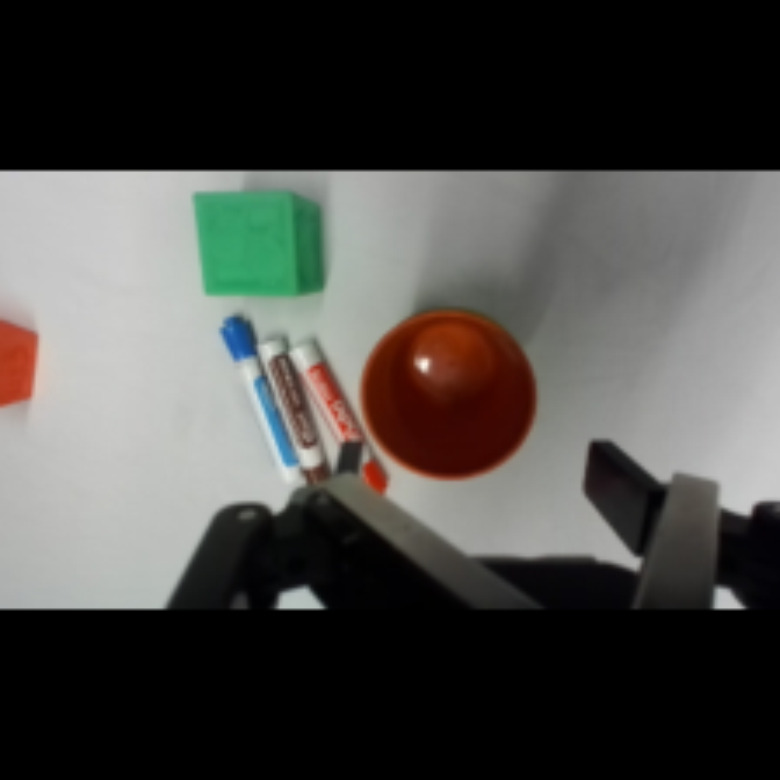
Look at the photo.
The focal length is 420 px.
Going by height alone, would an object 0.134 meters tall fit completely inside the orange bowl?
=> no
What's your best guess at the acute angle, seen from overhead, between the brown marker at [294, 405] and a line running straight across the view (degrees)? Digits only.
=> 74
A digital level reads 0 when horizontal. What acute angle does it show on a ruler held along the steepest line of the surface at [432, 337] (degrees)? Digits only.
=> 3
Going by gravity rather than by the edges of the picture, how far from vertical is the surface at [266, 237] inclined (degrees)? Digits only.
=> 89
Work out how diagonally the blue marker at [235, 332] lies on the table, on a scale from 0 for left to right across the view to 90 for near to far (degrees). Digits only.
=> 72
